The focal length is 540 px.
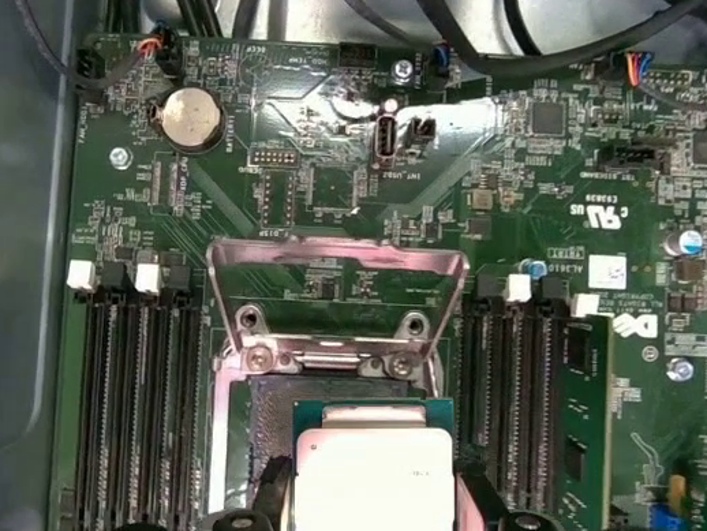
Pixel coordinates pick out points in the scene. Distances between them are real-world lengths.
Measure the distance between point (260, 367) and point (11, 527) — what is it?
0.09 m

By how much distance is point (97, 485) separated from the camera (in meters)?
0.18

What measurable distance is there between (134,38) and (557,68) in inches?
5.88

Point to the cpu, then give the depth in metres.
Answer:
(371, 500), 0.146 metres

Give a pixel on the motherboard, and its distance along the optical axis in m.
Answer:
(317, 193), 0.186 m

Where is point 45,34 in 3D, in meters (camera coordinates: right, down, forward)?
(-0.096, -0.072, 0.164)

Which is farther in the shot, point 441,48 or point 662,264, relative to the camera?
point 662,264

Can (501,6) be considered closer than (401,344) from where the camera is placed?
No

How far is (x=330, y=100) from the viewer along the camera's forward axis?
187mm

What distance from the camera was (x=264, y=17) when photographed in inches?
7.95

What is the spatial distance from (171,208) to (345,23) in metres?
0.10

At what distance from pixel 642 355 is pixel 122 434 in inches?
7.05

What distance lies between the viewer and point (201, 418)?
179mm

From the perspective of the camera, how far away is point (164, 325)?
0.583 ft

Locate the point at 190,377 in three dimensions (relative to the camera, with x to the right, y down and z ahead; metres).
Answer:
(-0.054, 0.037, 0.179)

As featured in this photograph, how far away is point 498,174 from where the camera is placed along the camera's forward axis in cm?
18.9

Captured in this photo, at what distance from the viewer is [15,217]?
155 mm

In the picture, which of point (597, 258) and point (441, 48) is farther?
point (597, 258)

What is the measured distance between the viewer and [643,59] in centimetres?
17.2
